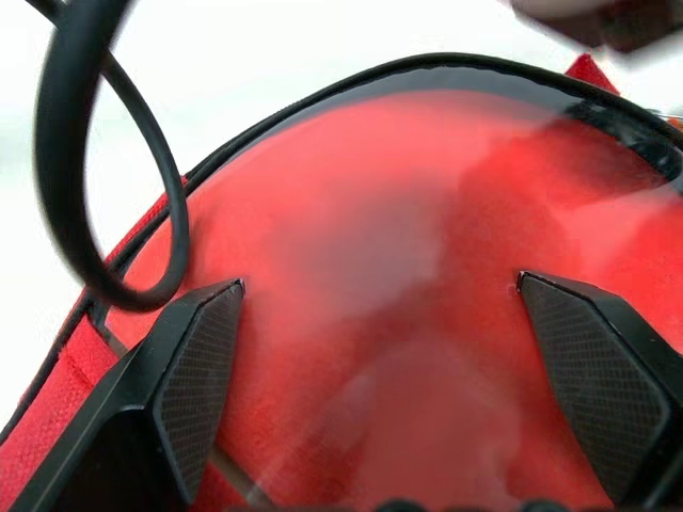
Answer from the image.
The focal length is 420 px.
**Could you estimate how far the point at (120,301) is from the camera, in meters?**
0.081 m

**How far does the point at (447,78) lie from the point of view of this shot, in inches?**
5.4 in

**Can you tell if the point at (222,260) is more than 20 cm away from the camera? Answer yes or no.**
no

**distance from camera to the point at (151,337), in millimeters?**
69 mm

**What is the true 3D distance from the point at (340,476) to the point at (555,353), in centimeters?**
5.0 cm

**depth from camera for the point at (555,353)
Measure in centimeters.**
8.6 cm

